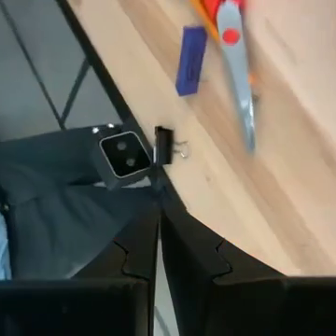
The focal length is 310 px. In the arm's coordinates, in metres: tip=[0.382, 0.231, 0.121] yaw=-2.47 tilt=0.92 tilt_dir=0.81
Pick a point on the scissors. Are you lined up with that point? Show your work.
Scissors: at (237, 56)
Spot straight below the gripper: (327, 138)
Gap right in the picture ~ -0.068 m
Gap up in the picture ~ 0.039 m
Picture right, in the arm's axes = (cos(yaw), sin(yaw)) = (cos(-2.47), sin(-2.47)) = (-0.783, -0.622)
Picture up, in the arm's axes = (-sin(yaw), cos(yaw)) = (0.622, -0.783)
Move = gap right * picture right + gap up * picture up = -0.068 * (-0.783, -0.622) + 0.039 * (0.622, -0.783) = (0.078, 0.012) m
New position = tip + move = (0.382, 0.231) + (0.078, 0.012) = (0.460, 0.243) m
Length of the move = sqrt(0.078**2 + 0.012**2) = 0.079 m
Lined up (within 0.02 m)? 0.079 >= 0.02, so no
